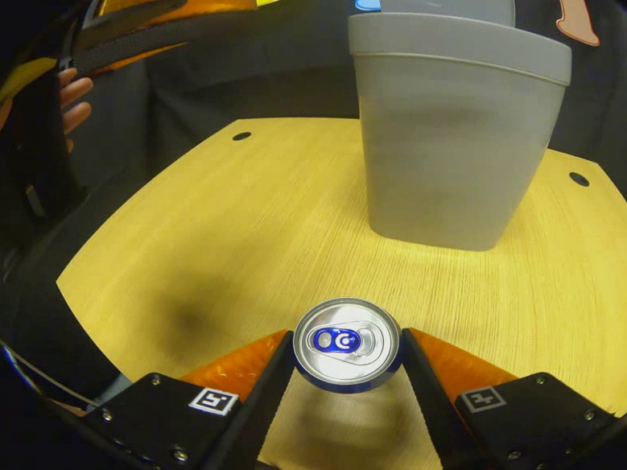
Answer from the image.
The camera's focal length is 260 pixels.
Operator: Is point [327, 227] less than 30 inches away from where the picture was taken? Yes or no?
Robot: yes
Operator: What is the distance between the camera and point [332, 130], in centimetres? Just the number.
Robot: 56.6
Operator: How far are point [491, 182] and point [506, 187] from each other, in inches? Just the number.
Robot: 0.8
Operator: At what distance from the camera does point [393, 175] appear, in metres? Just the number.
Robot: 0.239
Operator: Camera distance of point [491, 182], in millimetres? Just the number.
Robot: 197
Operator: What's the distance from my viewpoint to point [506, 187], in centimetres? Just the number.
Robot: 19.5
